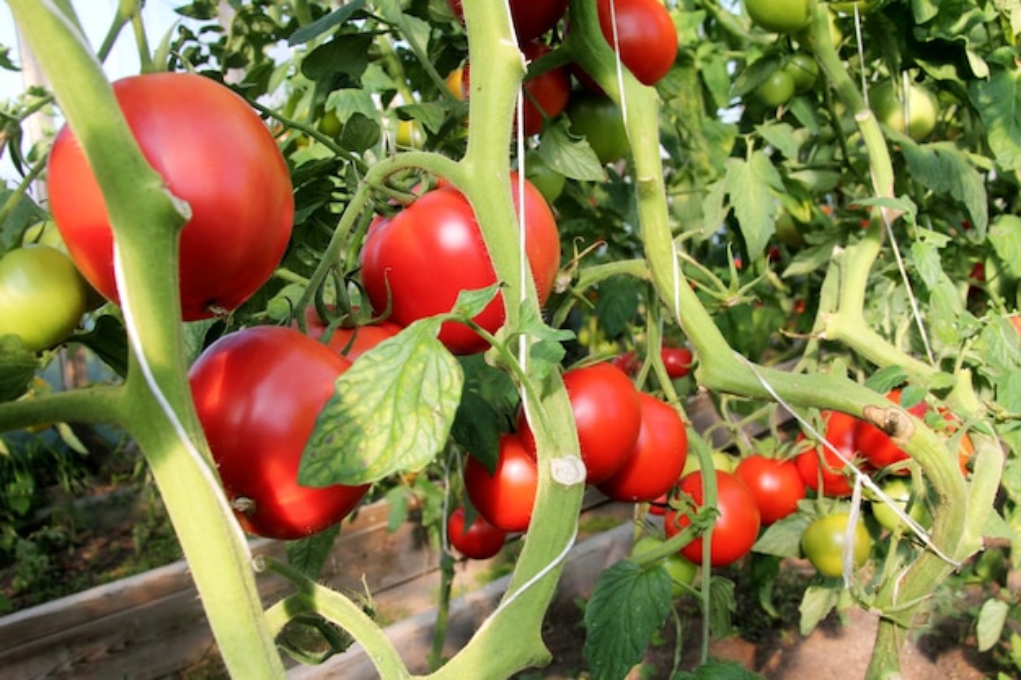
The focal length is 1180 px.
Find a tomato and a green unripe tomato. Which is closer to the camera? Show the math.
Tomato: at (194, 175), depth ≈ 38.6 cm
Green unripe tomato: at (897, 108), depth ≈ 98.3 cm
Comparison: 38.6 < 98.3
Answer: tomato
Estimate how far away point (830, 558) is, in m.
0.862
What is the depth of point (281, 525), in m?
0.442
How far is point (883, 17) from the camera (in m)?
0.916
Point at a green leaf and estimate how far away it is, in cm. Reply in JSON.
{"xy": [387, 411], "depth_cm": 39.4}
